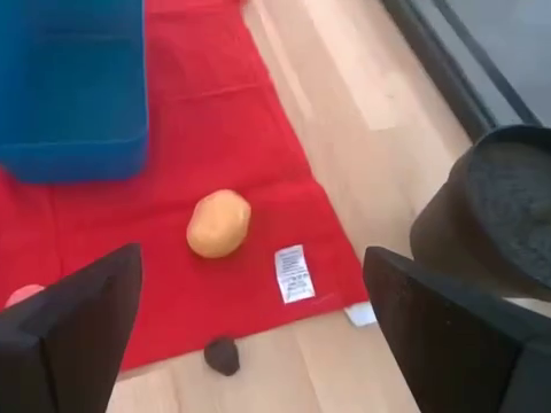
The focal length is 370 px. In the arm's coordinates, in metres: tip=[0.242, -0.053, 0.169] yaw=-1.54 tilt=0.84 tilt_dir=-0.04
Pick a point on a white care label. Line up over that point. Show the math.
White care label: at (293, 273)
Where the gripper would land: (218, 344)
Error right in the image ≈ 0.058 m
Error up in the image ≈ 0.054 m
Image right, in the arm's axes = (cos(yaw), sin(yaw)) = (cos(-1.54), sin(-1.54)) = (0.031, -1.000)
Image up, in the arm's axes = (-sin(yaw), cos(yaw)) = (1.000, 0.031)
Move = error right × image right + error up × image up = 0.058 × (0.031, -1.000) + 0.054 × (1.000, 0.031) = (0.056, -0.056) m
Target = tip + move = (0.242, -0.053) + (0.056, -0.056) = (0.298, -0.109) m
Distance to move = √(0.056² + (-0.056)²) = 0.079 m
Lined up before moving (within 0.02 m)? 0.079 ≥ 0.02, so no
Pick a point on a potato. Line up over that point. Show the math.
Potato: at (220, 216)
Where the gripper would land: (218, 344)
Error right in the image ≈ 0.000 m
Error up in the image ≈ 0.086 m
Image right, in the arm's axes = (cos(yaw), sin(yaw)) = (cos(-1.54), sin(-1.54)) = (0.031, -1.000)
Image up, in the arm's axes = (-sin(yaw), cos(yaw)) = (1.000, 0.031)
Move = error right × image right + error up × image up = 0.000 × (0.031, -1.000) + 0.086 × (1.000, 0.031) = (0.086, 0.003) m
Target = tip + move = (0.242, -0.053) + (0.086, 0.003) = (0.328, -0.050) m
Distance to move = √(0.086² + 0.003²) = 0.086 m
Lined up before moving (within 0.02 m)? 0.086 ≥ 0.02, so no
